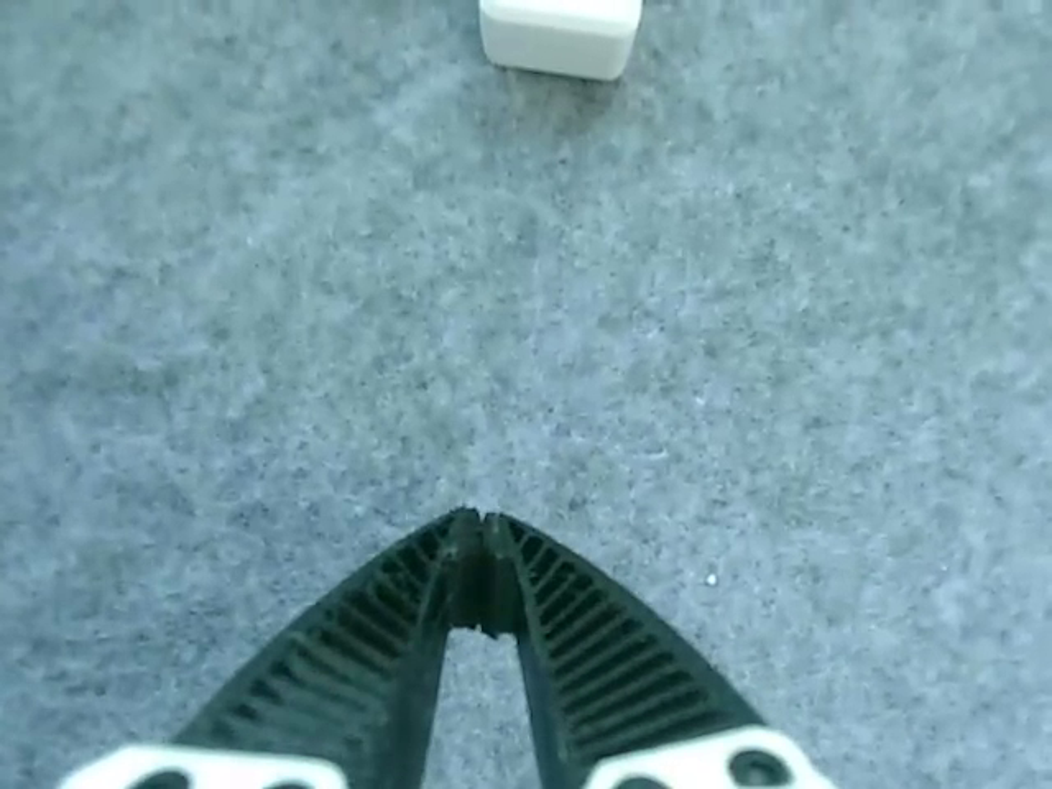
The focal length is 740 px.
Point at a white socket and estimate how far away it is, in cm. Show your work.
Position in the image: (559, 32)
Edges: (482, 40), (633, 40)
Size in the image = 633 - 482 = 151 px
Physical size ≈ 3.9 cm
Depth = focal length × physical size / size in the image = 740 × 3.9 / 151 = 19.1 cm
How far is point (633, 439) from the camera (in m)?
0.193
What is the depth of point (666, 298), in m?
0.198
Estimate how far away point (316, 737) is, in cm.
8.1
